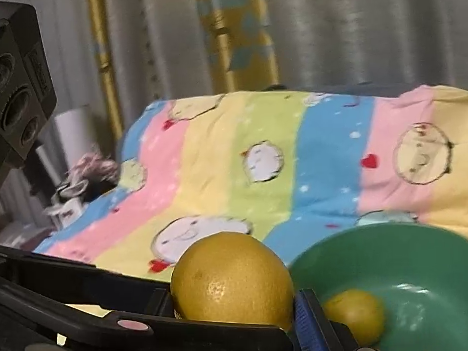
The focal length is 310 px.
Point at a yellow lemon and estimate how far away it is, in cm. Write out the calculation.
Position in the image: (228, 277)
Opposite edges: (173, 272), (292, 284)
Size in pixels = sqrt((292 - 173)**2 + (284 - 272)**2) = 120 px
Actual size ~ 4.7 cm
Distance from the camera = focal length * actual size / size in pixels = 310 * 4.7 / 120 = 12.1 cm
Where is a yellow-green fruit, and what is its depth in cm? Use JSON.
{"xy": [356, 309], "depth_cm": 23.9}
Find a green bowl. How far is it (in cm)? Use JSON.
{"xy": [449, 298], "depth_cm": 24.5}
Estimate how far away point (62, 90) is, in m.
1.26
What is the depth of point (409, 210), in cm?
42.1
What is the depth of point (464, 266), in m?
0.23
